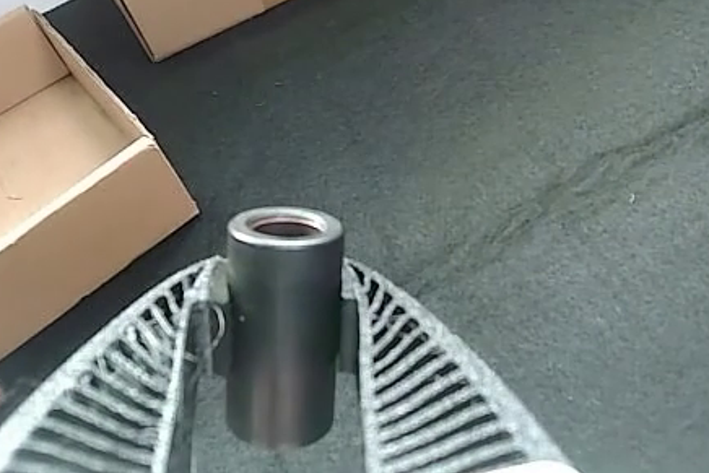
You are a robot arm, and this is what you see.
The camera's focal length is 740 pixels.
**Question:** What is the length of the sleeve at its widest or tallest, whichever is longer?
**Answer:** close to 4.1 cm

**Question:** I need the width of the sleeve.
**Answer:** Approximately 1.9 cm.

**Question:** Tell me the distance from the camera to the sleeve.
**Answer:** Maybe 12.0 cm.

